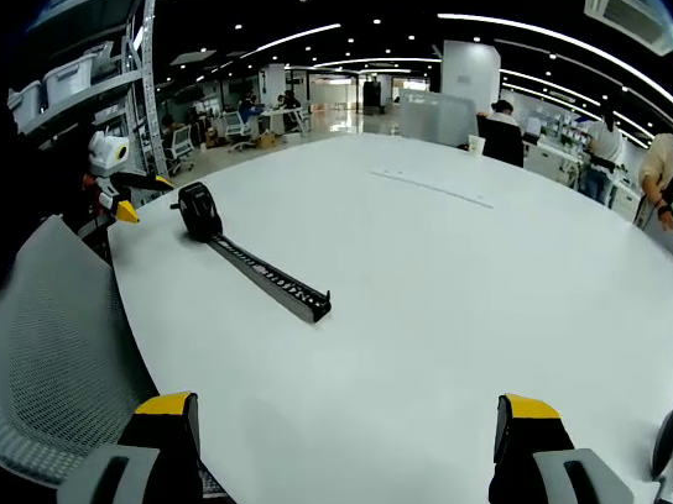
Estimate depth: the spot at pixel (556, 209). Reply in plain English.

0.468 metres.

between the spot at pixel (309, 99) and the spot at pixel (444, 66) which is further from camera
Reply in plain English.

I think the spot at pixel (309, 99).

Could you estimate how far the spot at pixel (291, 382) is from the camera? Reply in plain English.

0.186 metres from the camera.

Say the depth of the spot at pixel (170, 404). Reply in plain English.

That's 0.081 metres.

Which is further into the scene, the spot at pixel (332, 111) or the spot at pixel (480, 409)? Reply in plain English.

The spot at pixel (332, 111), by depth.

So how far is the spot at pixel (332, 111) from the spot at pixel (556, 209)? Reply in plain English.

About 5.874 metres apart.

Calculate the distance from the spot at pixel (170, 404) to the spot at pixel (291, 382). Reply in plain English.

Roughly 0.118 metres in a straight line.

